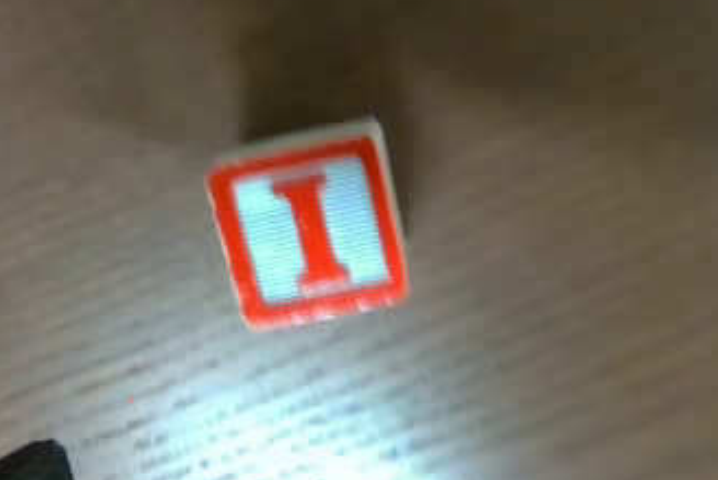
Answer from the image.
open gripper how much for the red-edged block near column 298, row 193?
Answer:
For the red-edged block near column 298, row 193, the width is 29 millimetres.
